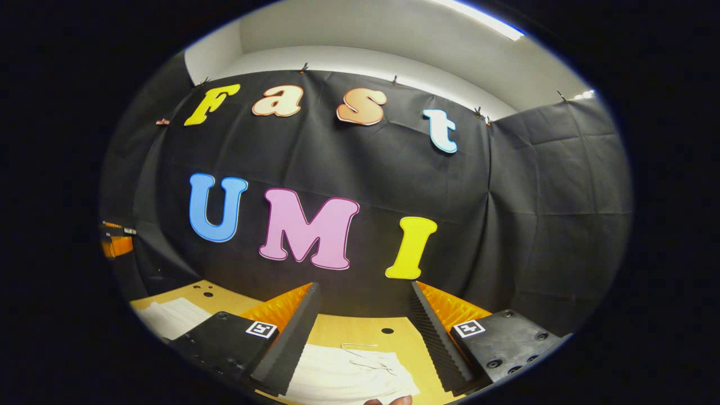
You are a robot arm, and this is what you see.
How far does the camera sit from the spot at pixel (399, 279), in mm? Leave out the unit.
768
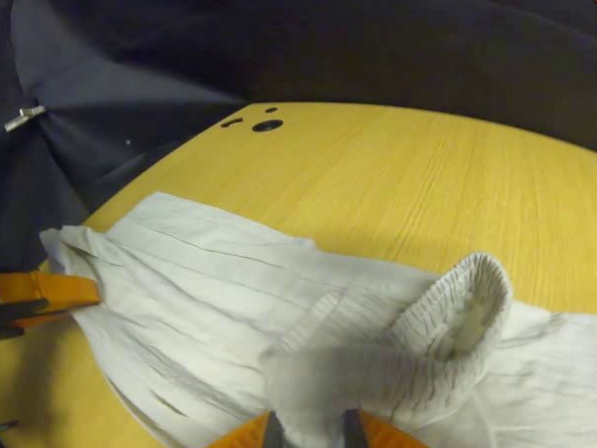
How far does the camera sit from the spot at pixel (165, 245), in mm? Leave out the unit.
327
